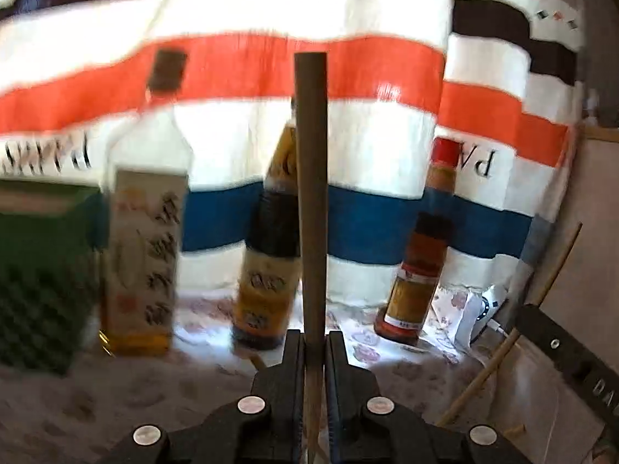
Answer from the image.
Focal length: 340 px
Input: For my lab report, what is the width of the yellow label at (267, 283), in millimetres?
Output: approx. 53 millimetres
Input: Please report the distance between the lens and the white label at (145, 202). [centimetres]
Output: approx. 22.4 centimetres
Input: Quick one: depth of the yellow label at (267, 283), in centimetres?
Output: approx. 30.3 centimetres
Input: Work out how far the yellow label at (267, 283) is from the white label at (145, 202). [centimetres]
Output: approx. 13.1 centimetres
